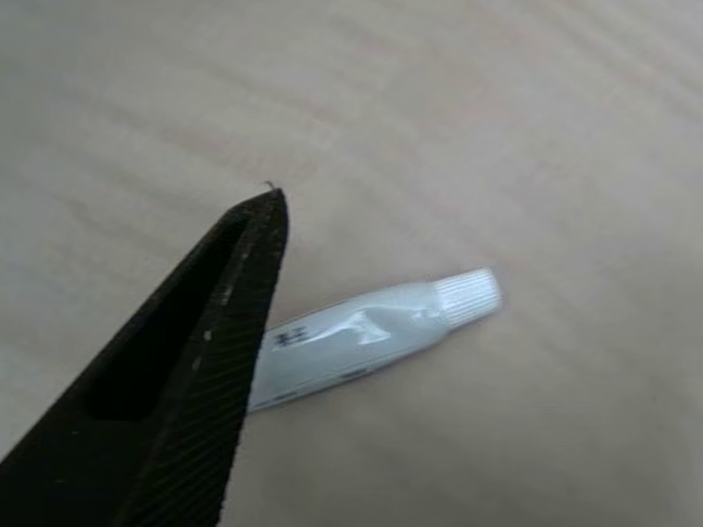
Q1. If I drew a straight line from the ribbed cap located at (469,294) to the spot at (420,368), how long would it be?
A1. 1.7 cm

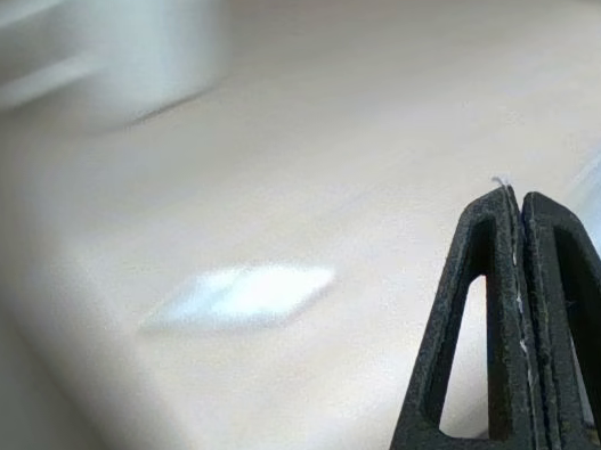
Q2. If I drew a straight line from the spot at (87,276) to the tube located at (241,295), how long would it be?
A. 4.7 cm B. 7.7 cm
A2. B

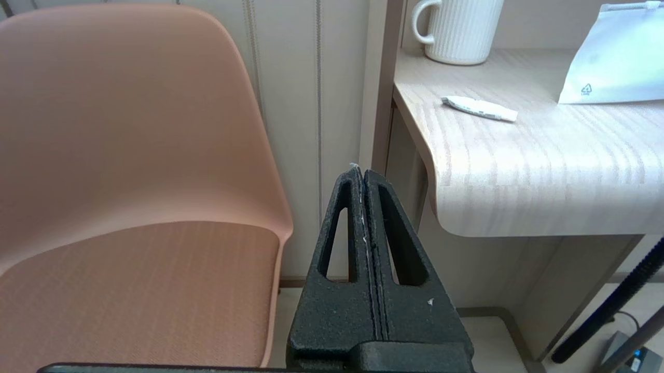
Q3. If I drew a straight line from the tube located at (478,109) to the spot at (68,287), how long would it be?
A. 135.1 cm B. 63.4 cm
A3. B

